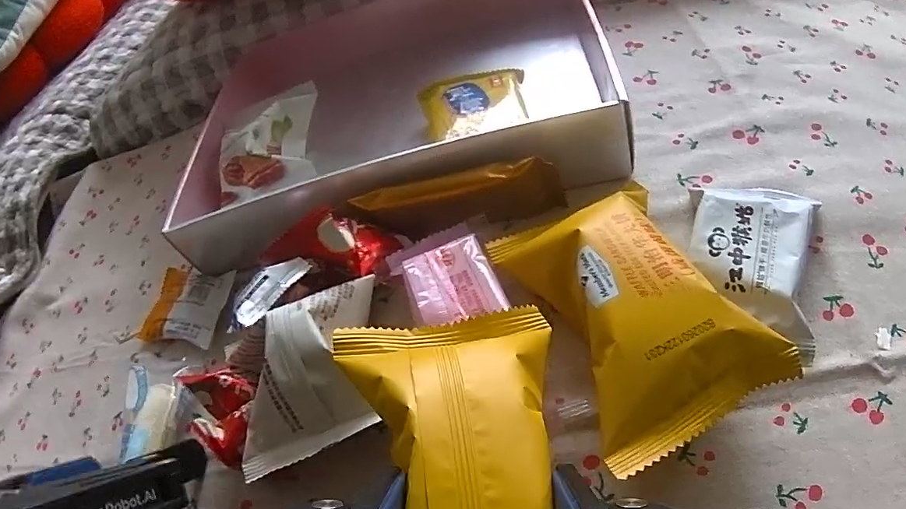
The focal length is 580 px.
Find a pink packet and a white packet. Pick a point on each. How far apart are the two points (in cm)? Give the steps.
Pink packet: pixel (450, 280), depth ≈ 22.7 cm
White packet: pixel (749, 237), depth ≈ 21.5 cm
Difference across the image ≈ 12.1 cm
Depth difference = 22.7 - 21.5 = 1.2 cm
Straight-line distance = √(difference across the image² + depth difference²) = √(12.1² + 1.2²) = 12.2 cm
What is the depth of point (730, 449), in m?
0.19
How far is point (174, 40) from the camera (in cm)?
40.3
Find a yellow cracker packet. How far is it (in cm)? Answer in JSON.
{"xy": [675, 353], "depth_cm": 17.0}
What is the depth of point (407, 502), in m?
0.12
